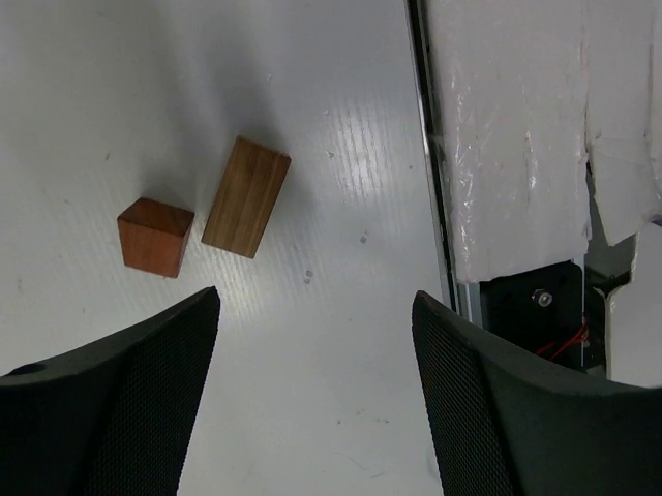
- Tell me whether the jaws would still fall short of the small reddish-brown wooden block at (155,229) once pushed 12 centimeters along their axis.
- No.
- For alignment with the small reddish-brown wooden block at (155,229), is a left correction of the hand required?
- Yes.
